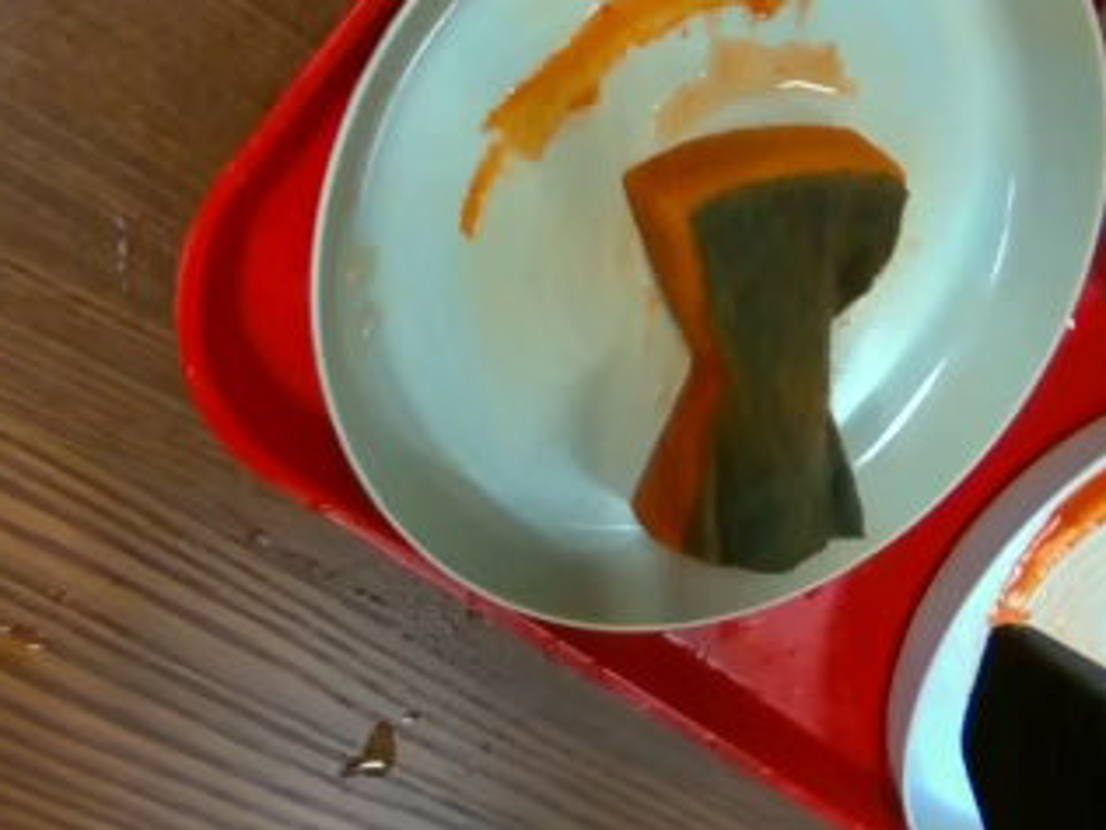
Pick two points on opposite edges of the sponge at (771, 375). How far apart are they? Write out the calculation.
Real size ≈ 9.4 cm
Edge pixels: (764, 131), (778, 572)
Apparent size = sqrt((778 - 764)^2 + (572 - 131)^2) = 441 px
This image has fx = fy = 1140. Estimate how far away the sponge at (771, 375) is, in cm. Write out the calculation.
Distance = focal length * real size / apparent size = 1140 * 9.4 / 441 = 24.3 cm
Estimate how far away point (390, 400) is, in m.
0.246
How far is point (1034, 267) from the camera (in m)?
0.265
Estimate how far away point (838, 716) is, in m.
0.326
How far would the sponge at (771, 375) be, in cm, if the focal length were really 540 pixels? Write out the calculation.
Distance = focal length * real size / apparent size = 540 * 9.4 / 441 = 11.5 cm
